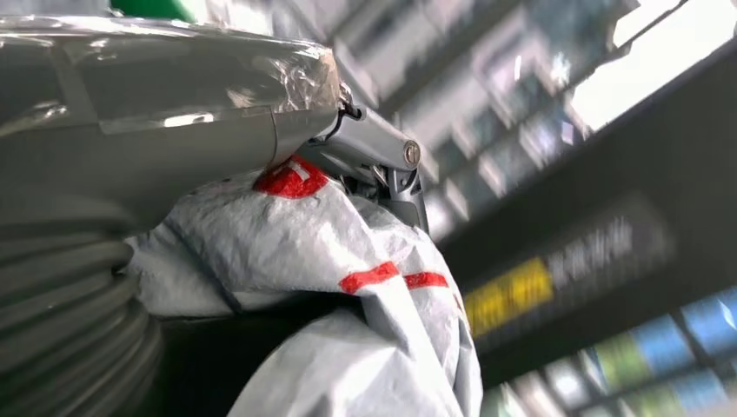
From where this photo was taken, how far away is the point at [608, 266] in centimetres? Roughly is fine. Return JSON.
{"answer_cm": 28}

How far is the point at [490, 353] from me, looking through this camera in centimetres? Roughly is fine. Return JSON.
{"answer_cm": 33}

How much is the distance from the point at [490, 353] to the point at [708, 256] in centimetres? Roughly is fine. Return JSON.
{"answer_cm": 17}

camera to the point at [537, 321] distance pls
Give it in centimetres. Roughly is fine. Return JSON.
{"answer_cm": 31}

